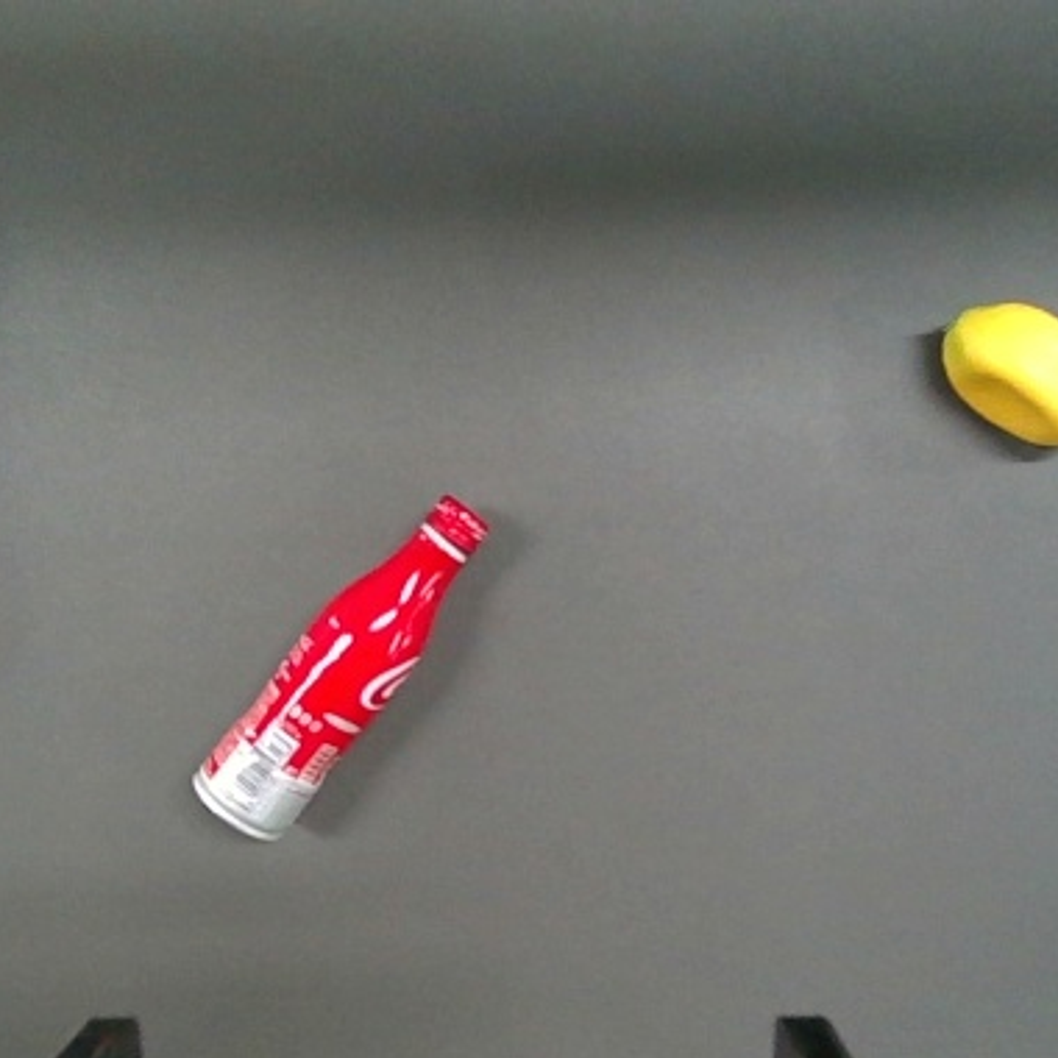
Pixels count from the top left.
For my lab report, what is the width of the bottle in cm? Leave out the unit.
=> 4.9
Length of the bottle in cm? Leave out the unit.
=> 19.3
Give me the depth of the bottle. (Unit: cm) Leave out the unit.
=> 51.1
